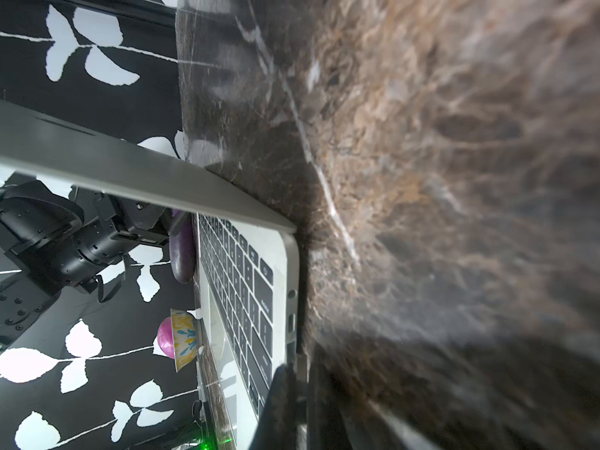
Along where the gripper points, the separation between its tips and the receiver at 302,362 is 13 millimeters.
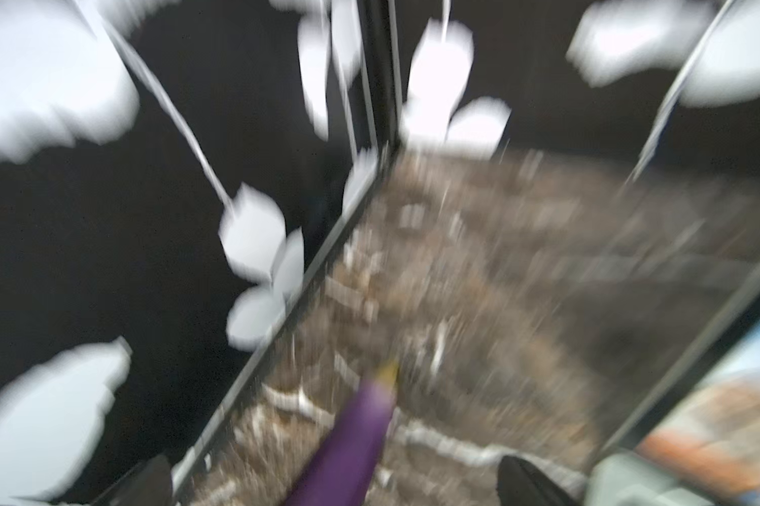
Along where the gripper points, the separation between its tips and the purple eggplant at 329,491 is 79 millimeters.
